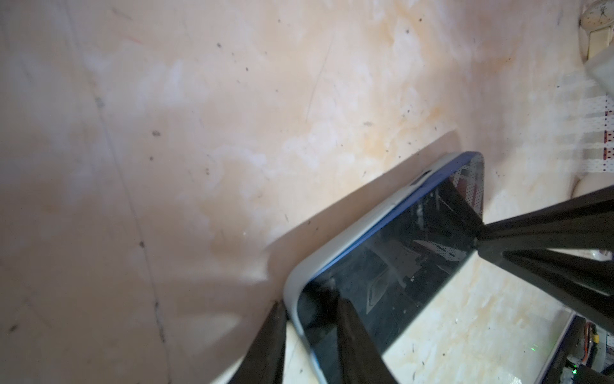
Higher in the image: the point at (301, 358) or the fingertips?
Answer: the fingertips
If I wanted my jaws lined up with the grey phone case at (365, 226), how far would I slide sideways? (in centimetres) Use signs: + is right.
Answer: 2.7
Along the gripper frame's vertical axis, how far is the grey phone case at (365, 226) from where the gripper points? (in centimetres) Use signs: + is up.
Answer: 2.7
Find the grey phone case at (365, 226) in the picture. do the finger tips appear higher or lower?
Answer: lower
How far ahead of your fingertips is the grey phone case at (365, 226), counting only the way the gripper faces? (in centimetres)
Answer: 2.4
